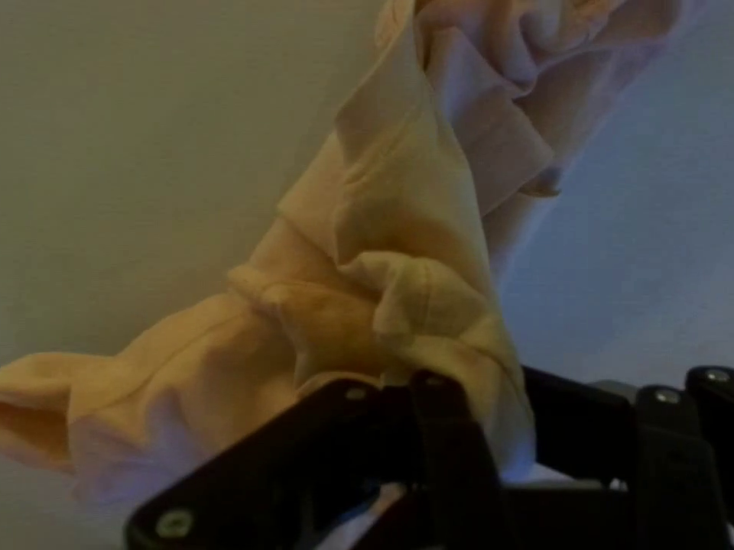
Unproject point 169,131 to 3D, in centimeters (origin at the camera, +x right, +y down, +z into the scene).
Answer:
(-8.8, -6.3, 24.5)

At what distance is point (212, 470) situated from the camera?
0.310ft

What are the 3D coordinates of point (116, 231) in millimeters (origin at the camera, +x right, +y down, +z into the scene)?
(-122, -21, 268)

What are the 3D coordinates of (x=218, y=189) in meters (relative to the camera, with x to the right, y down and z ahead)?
(-0.067, -0.039, 0.250)

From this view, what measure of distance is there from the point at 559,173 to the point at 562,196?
1.0 centimetres

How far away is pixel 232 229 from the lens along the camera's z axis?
0.836ft

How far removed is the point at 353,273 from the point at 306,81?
0.11 metres

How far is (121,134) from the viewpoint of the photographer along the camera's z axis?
25.0 centimetres

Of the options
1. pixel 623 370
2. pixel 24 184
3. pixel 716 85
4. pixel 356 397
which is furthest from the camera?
pixel 24 184

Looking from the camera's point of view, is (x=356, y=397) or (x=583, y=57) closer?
(x=356, y=397)

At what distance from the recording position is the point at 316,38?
219 millimetres

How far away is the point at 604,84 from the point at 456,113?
0.06m

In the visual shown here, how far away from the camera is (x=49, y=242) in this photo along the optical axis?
27.8 centimetres

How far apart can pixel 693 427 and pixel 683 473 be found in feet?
0.08

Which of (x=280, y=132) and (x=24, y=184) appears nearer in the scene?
(x=280, y=132)

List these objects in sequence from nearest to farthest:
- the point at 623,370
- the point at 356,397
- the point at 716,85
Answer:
the point at 356,397 → the point at 716,85 → the point at 623,370

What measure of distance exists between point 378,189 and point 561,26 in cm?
8.7

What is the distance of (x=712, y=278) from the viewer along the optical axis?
0.720 ft

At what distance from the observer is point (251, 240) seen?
254mm

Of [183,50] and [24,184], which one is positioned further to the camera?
[24,184]

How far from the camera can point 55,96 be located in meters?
0.25

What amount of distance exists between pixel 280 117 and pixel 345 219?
9.8 cm

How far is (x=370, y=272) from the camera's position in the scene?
0.491 ft
